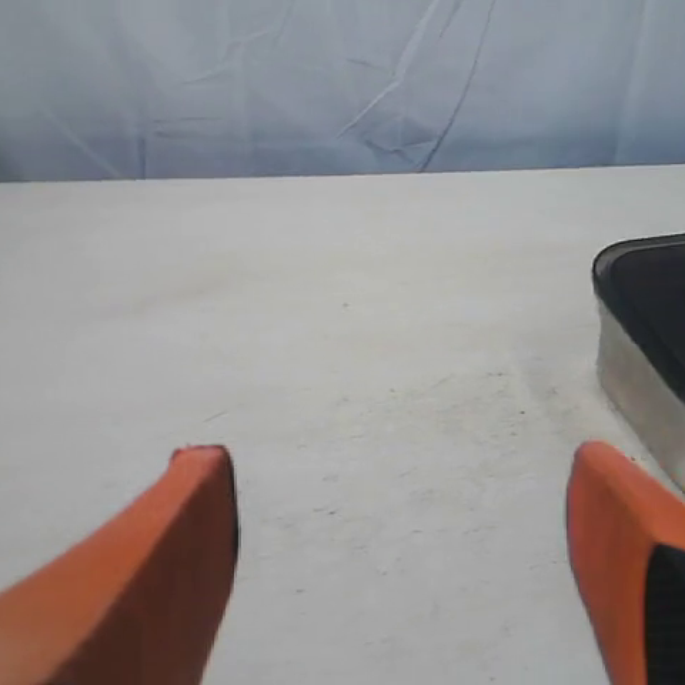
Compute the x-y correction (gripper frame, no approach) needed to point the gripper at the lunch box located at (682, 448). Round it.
You'd move 14 centimetres to the right and 11 centimetres down.

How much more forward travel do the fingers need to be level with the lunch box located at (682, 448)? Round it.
I'd say 19 centimetres.

